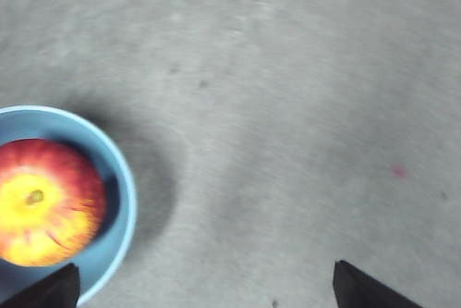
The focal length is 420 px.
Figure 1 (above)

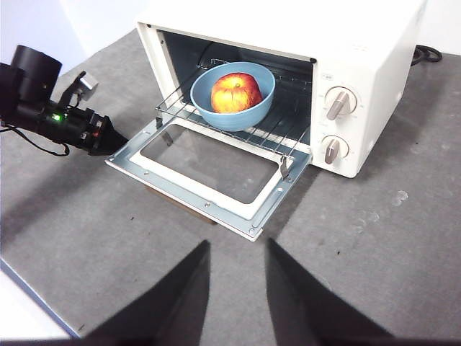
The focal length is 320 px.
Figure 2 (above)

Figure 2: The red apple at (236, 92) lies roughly 0.340 m from the fingertips.
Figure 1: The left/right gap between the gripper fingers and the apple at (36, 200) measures 0.092 m to the left.
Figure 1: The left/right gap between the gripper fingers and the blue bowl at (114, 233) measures 0.058 m to the left.
